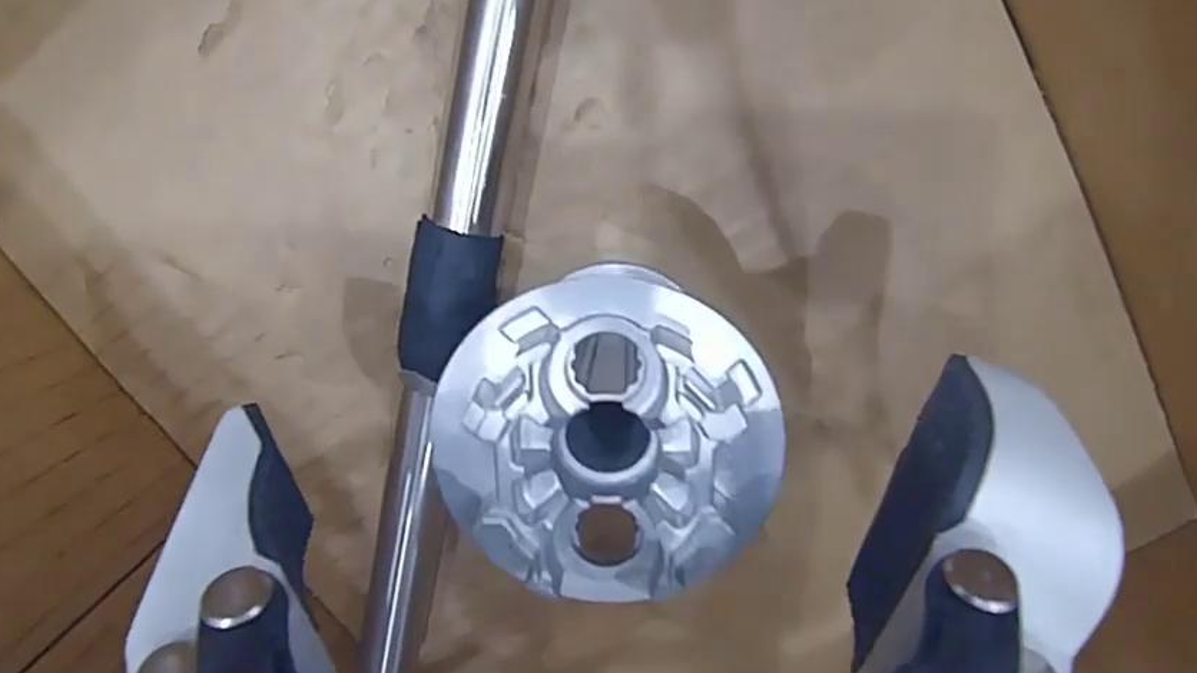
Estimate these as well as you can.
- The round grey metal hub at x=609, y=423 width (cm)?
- Looks like 5.6 centimeters.
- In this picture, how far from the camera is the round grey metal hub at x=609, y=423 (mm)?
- Depth: 115 millimeters.
